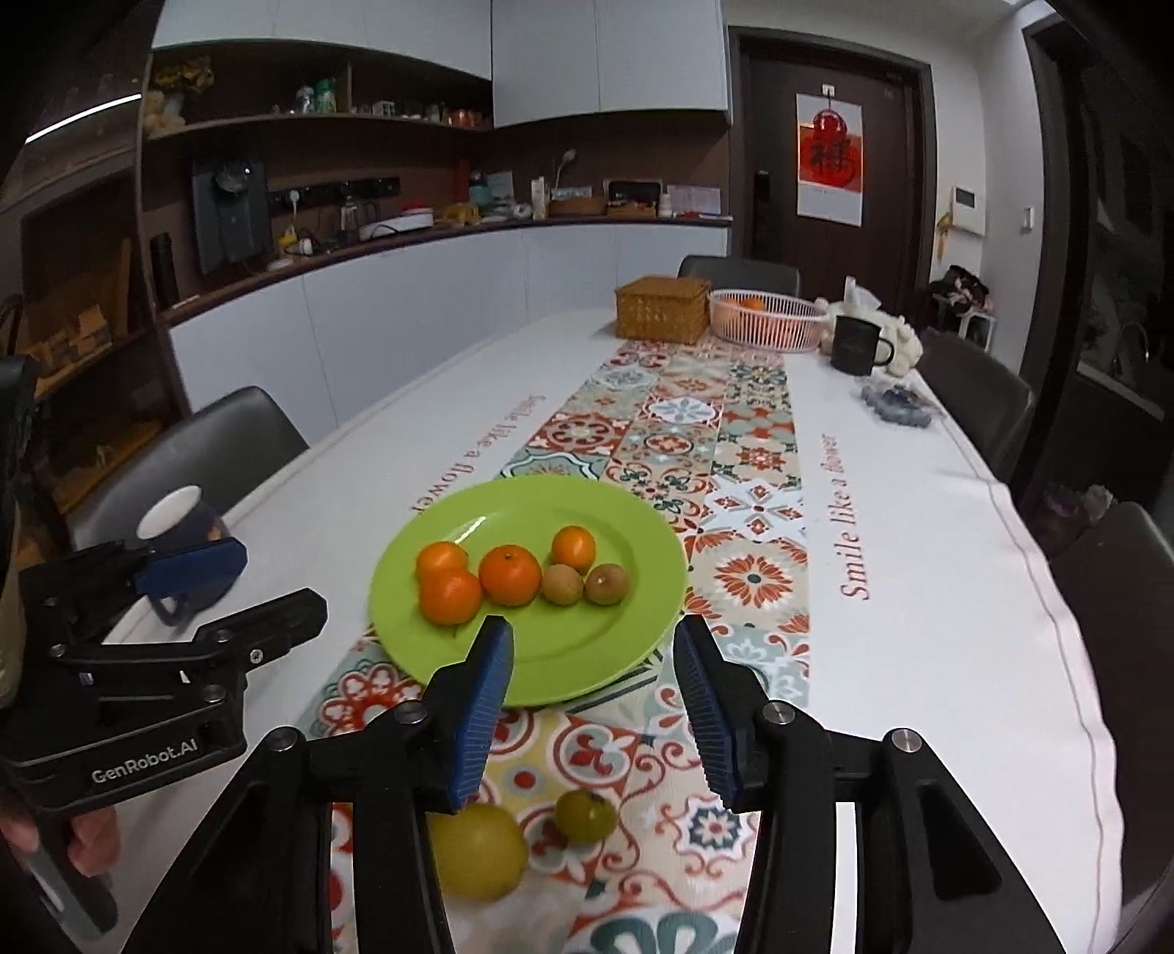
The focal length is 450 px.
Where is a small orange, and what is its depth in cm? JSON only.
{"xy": [511, 574], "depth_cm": 27.9}
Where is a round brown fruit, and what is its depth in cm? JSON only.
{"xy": [605, 588], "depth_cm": 27.9}
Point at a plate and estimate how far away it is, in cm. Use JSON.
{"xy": [569, 650], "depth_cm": 26.0}
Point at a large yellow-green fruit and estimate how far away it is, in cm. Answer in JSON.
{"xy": [478, 846], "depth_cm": 13.7}
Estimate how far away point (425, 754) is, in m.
0.072
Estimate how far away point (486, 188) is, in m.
1.859
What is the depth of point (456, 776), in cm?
6.8
